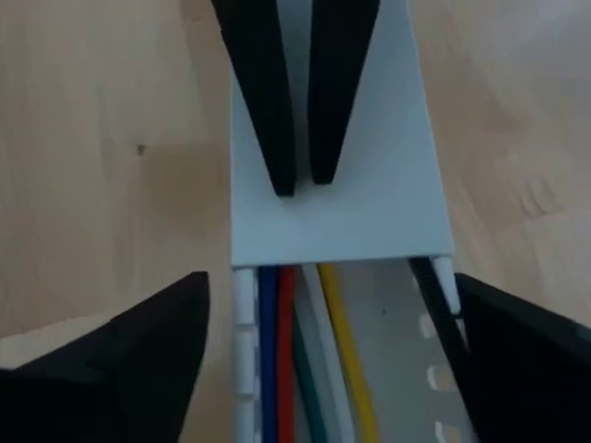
**Question:** What depth would a depth sensor at the camera report for the point at (358, 23)? [m] Format: JSON
**Answer:** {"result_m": 0.083}

**Question:** Report the depth value at the point at (580, 292). [m] Format: JSON
**Answer:** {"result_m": 0.132}

**Question:** I need to know which is nearer the camera, the point at (344, 159) or the point at (176, 277). Format: JSON
**Answer:** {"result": "point at (344, 159)"}

**Question:** The point at (176, 277) from the point at (447, 78), distance? [m] Format: JSON
**Answer:** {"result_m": 0.131}

**Question:** How far into the scene is the point at (447, 78), counting from the camera? [m] Format: JSON
**Answer:** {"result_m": 0.164}

**Question:** What's the camera's distance to the point at (222, 423)? [m] Format: JSON
**Answer:** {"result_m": 0.123}

